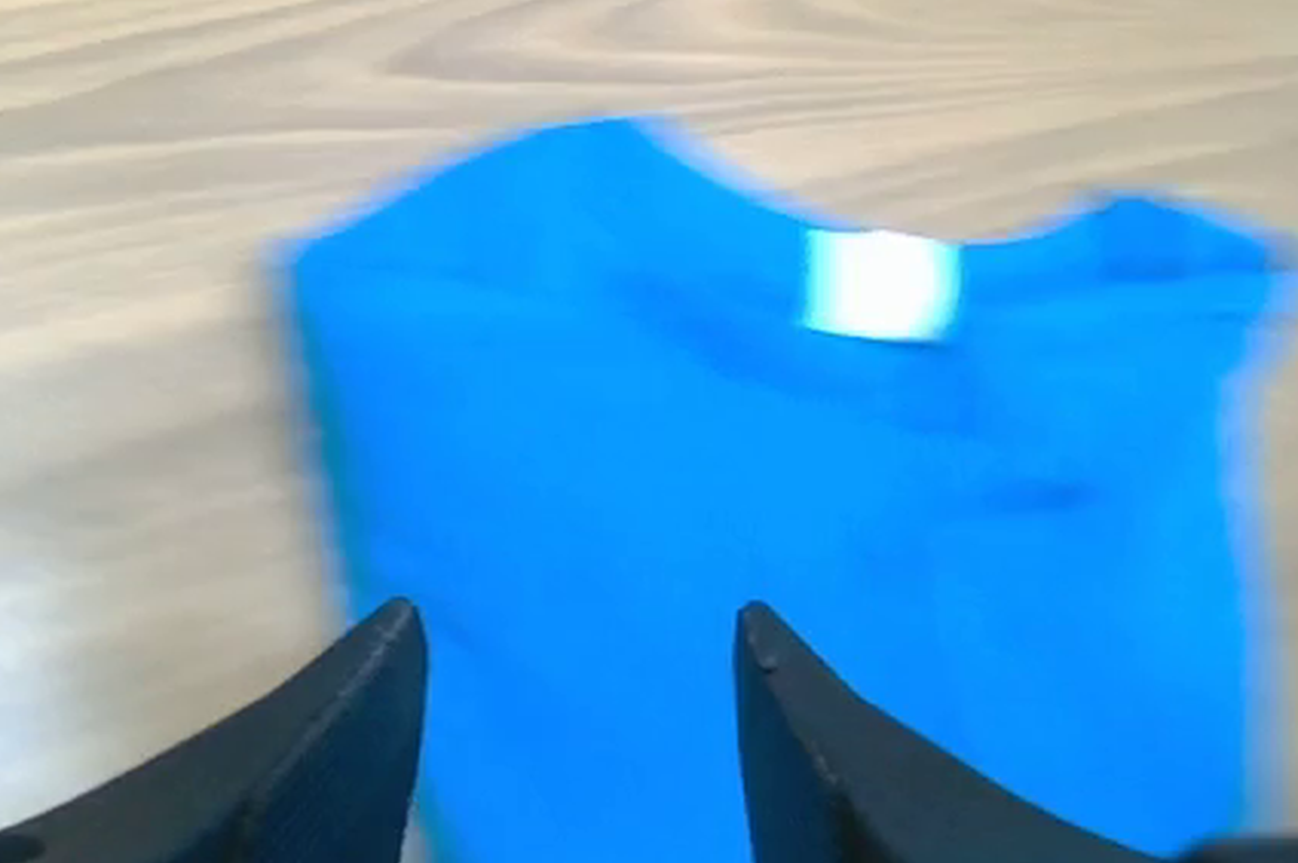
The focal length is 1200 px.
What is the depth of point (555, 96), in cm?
25.9
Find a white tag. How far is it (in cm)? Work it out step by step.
Pixel: (877, 283)
Opposite edges: (877, 338), (886, 232)
Size in the image = sqrt((886 - 877)^2 + (338 - 232)^2) = 106 px
Physical size ≈ 2.7 cm
Distance from the camera = focal length * physical size / size in the image = 1200 * 2.7 / 106 = 30.6 cm
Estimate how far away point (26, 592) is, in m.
0.21
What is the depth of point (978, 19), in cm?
30.2
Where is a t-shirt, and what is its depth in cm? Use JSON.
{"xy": [604, 420], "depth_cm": 25.4}
